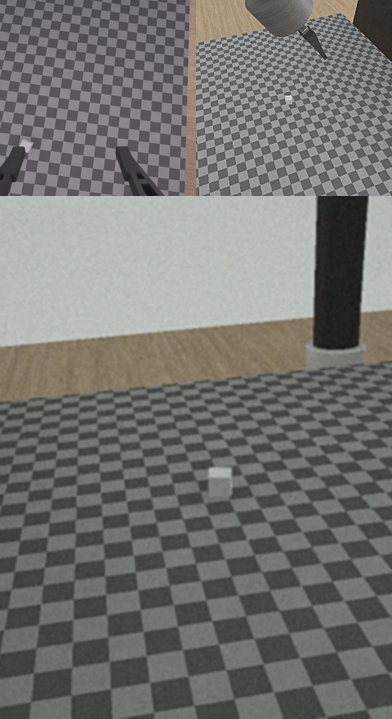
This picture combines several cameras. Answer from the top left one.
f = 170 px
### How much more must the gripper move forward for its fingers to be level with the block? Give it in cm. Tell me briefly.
Around 19.1 cm to go.

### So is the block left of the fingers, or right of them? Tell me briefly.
Left.

